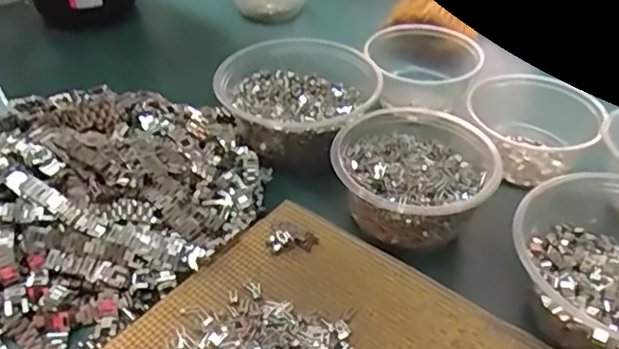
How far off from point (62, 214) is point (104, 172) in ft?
0.127

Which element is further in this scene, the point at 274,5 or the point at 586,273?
the point at 274,5

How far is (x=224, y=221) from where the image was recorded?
16.47 inches

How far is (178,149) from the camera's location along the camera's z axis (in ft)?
1.476

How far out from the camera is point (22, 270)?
0.370 meters

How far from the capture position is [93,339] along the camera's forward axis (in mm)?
357

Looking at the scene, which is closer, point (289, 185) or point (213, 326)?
point (213, 326)

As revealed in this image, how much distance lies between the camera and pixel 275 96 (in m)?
0.513

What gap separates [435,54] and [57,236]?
39.6 centimetres

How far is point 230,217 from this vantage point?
16.67 inches

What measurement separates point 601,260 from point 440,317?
10.9 cm

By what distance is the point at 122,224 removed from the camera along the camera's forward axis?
1.276 feet

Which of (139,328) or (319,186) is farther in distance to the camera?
(319,186)

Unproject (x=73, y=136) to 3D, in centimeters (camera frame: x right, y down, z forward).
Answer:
(-16.2, -2.6, 40.7)

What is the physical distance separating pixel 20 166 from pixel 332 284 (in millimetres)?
227

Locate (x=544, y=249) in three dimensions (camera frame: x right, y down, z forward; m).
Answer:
(0.149, 0.047, 0.375)

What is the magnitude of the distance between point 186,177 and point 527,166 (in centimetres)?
27.6

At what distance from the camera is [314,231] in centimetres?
42.2

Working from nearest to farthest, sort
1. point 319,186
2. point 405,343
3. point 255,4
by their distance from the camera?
point 405,343 < point 319,186 < point 255,4

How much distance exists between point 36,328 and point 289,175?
205mm

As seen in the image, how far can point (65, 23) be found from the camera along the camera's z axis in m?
0.674

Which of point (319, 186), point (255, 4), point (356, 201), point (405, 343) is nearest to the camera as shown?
point (405, 343)

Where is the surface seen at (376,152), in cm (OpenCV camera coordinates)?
(4.9, -1.6, 43.0)
